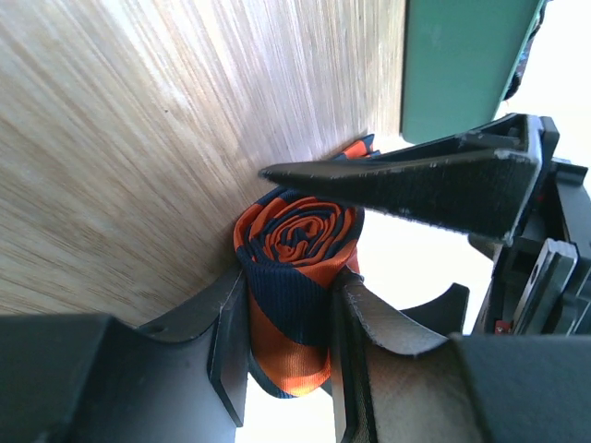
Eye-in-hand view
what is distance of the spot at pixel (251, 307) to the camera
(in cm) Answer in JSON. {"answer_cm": 12.2}
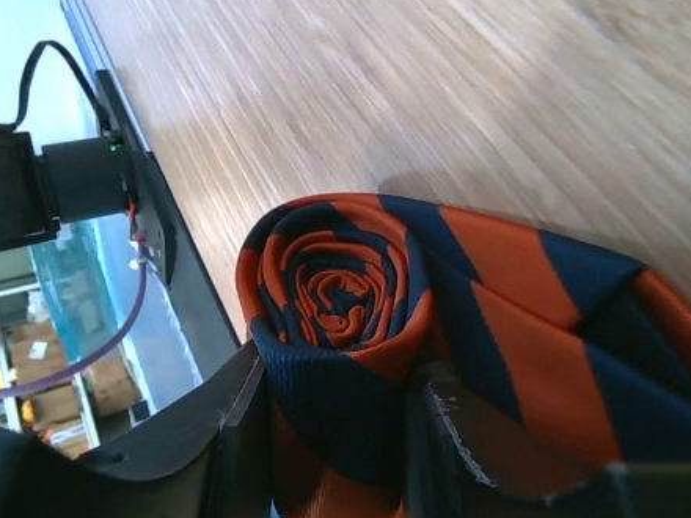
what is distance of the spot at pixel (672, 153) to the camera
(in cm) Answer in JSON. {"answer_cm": 9.6}
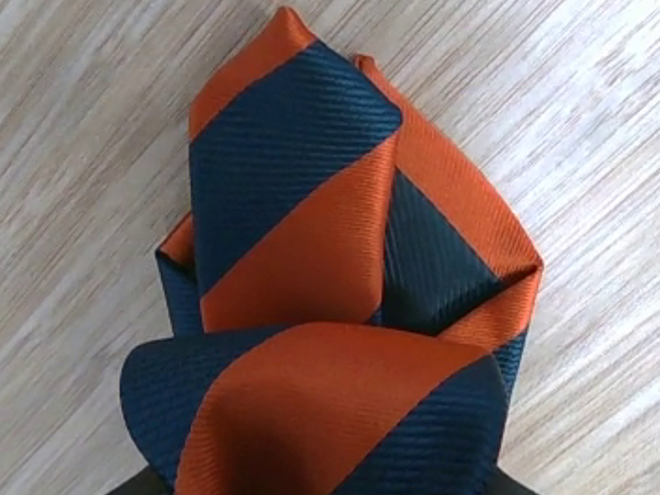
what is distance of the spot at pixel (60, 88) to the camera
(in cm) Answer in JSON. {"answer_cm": 12.6}
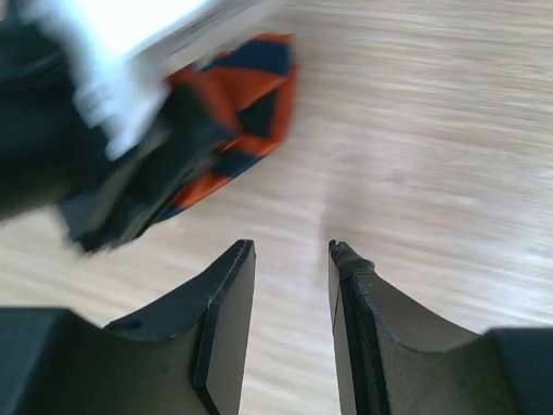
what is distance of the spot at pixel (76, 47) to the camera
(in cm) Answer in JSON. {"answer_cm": 12.7}
